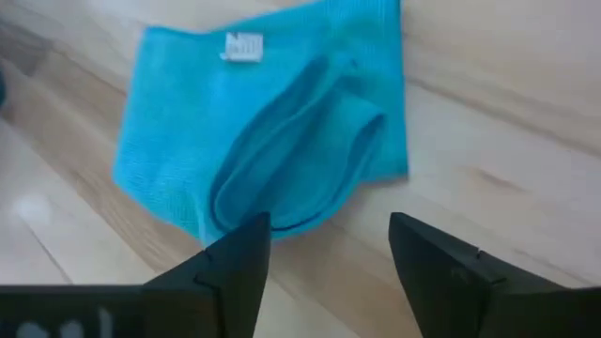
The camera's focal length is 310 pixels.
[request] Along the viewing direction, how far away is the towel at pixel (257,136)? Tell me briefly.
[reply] 13.6cm, roughly.
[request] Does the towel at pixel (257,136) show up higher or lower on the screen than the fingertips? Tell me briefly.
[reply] The towel at pixel (257,136) is higher in the picture.
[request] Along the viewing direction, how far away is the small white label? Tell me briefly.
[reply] 15.9cm, roughly.
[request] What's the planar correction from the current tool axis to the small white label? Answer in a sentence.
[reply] Go 4.2cm left and 6.3cm up.
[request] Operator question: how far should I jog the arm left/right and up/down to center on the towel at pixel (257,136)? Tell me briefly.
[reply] 3.0cm left and 2.2cm up, then it's aligned.
